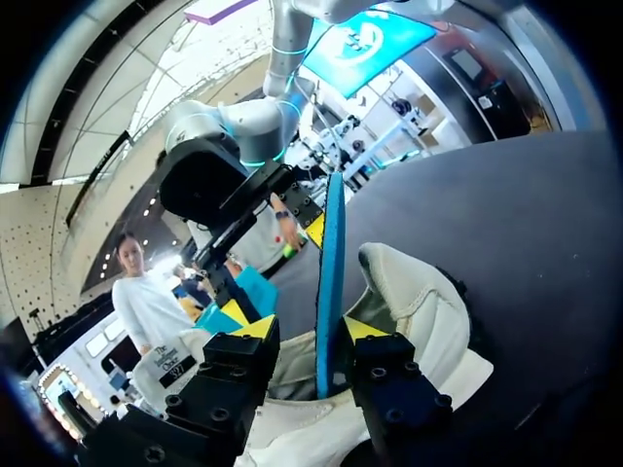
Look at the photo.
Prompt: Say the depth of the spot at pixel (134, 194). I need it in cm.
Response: 432.2 cm

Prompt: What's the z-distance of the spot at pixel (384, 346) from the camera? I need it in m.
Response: 0.076 m

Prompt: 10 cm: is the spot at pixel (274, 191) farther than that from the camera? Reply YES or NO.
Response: YES

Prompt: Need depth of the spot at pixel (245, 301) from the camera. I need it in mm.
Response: 174 mm

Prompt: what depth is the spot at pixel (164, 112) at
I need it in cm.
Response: 407.3 cm

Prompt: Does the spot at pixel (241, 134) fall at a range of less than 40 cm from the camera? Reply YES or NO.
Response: YES

